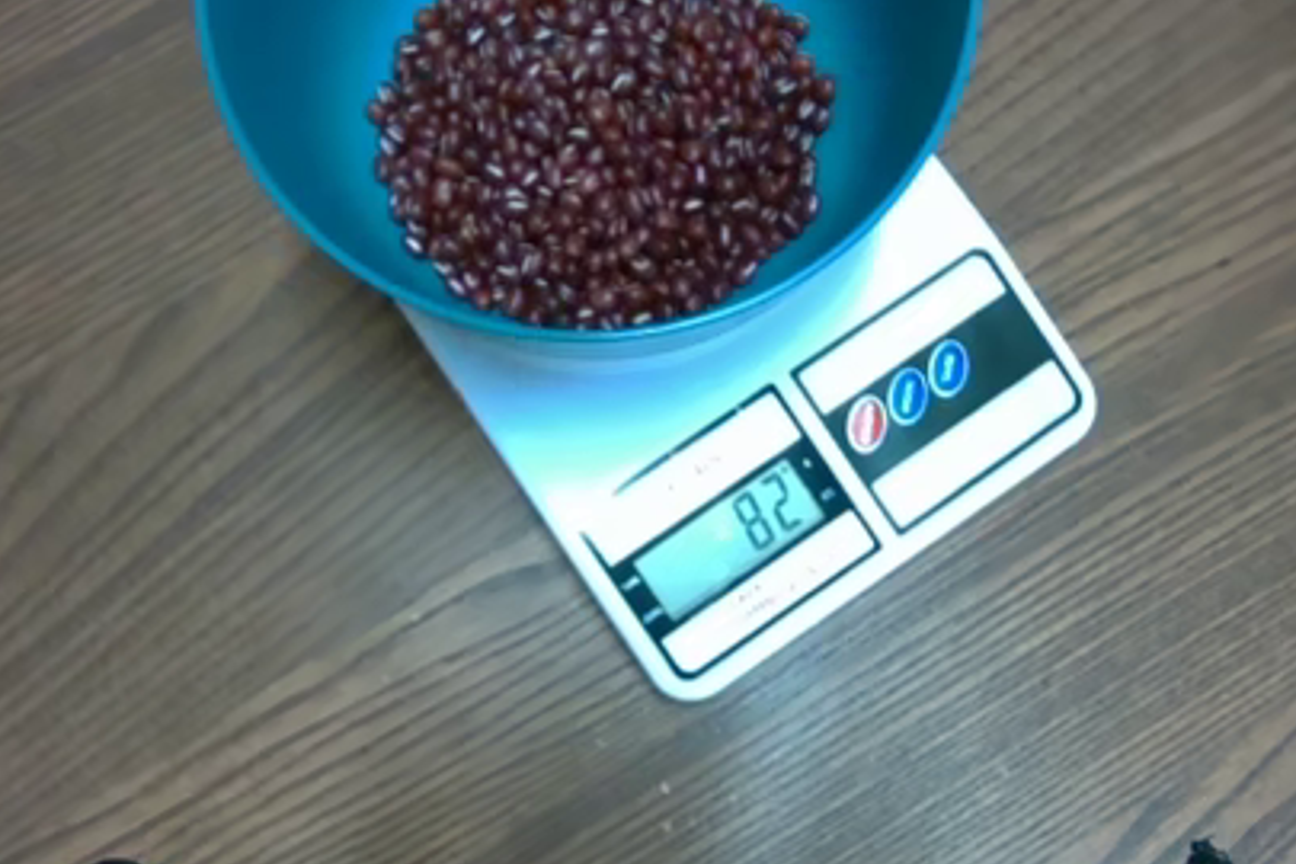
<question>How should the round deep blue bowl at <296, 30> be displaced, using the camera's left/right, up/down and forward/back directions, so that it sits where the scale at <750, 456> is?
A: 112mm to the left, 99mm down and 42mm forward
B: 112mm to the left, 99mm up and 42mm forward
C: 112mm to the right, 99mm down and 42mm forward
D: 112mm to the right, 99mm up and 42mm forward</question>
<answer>C</answer>
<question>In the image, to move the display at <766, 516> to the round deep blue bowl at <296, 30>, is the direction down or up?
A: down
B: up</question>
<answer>B</answer>
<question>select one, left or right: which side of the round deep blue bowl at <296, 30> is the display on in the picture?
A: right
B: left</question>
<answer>A</answer>
